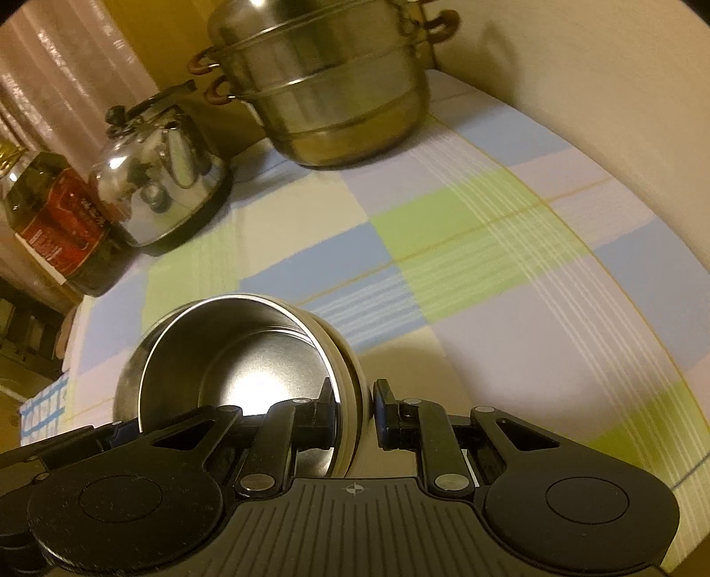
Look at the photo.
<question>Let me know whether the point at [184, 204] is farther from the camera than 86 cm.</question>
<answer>No.</answer>
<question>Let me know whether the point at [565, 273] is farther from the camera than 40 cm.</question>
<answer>No.</answer>
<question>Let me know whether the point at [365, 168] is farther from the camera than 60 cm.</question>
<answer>No.</answer>
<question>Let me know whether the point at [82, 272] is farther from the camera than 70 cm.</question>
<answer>No.</answer>
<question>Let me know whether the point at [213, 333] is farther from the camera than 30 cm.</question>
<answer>No.</answer>
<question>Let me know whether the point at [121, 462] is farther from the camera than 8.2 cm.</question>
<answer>No.</answer>
